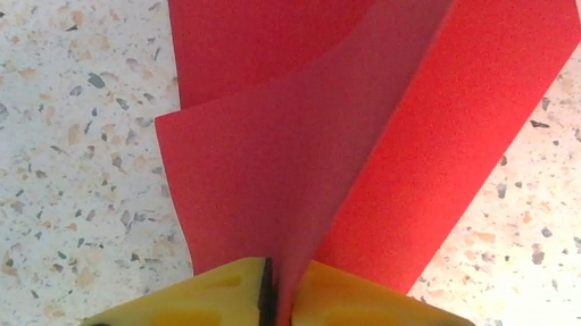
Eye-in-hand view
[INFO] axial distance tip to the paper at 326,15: 1.6in
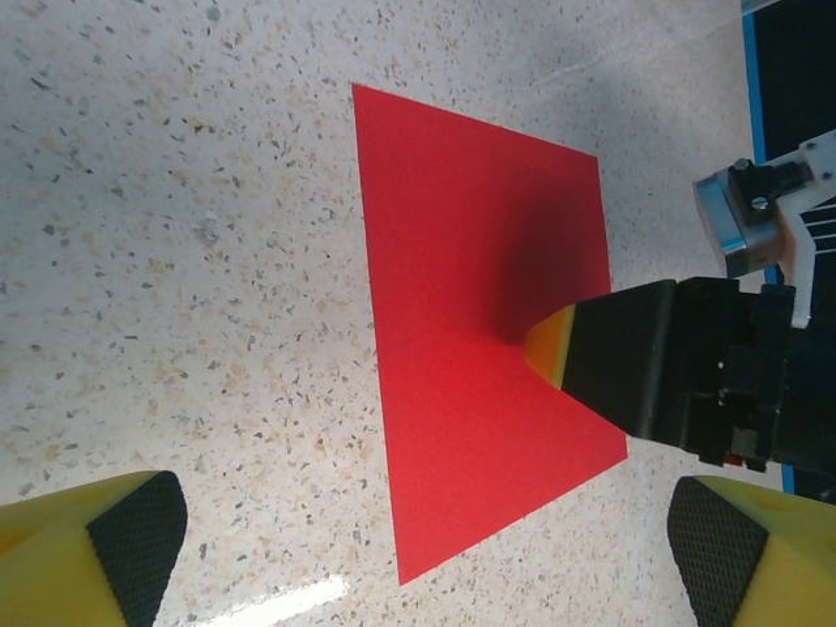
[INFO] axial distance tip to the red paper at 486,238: 6.7in
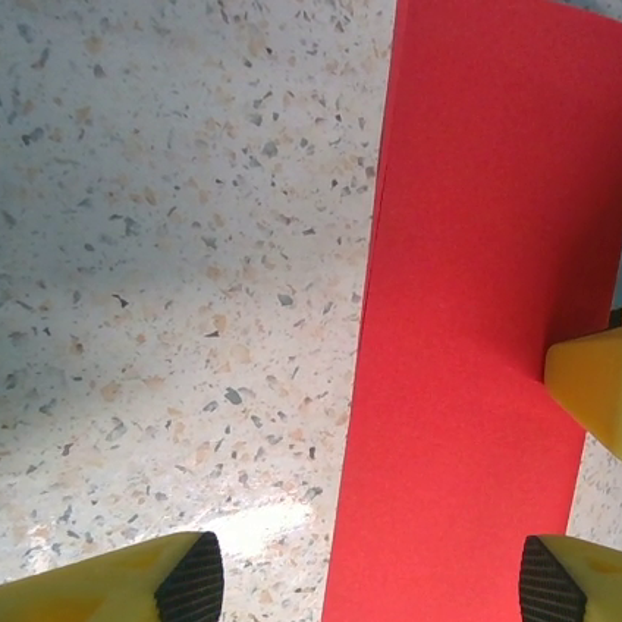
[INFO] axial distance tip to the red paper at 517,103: 4.6in
